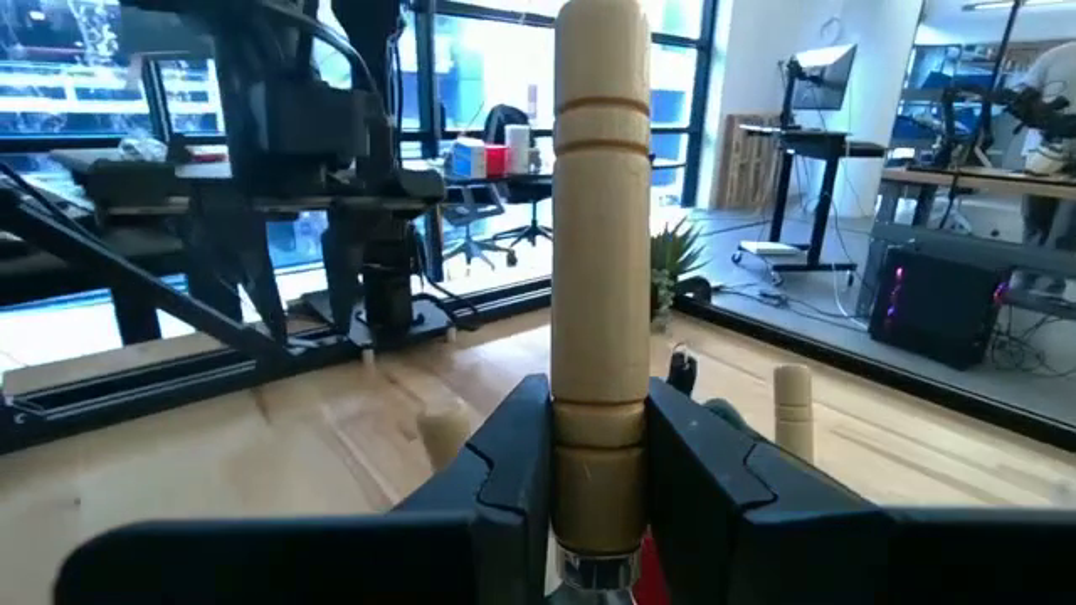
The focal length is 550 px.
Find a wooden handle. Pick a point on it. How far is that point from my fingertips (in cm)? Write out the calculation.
Where the fingertips would meet: pixel (602, 394), depth ≈ 10.9 cm
Wooden handle: pixel (601, 219), depth ≈ 9.0 cm
Forward = object depth - fingertip depth = 9.0 - 10.9 = -1.9 cm
Right of the fingertips ≈ -0.2 cm
Down from the fingertips ≈ -3.2 cm
Distance = √(forward² + right² + down²) = √((-1.9)² + (-0.2)² + (-3.2)²) = 3.7 cm
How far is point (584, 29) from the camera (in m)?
0.090
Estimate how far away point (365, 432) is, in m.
0.483
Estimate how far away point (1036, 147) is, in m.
2.955
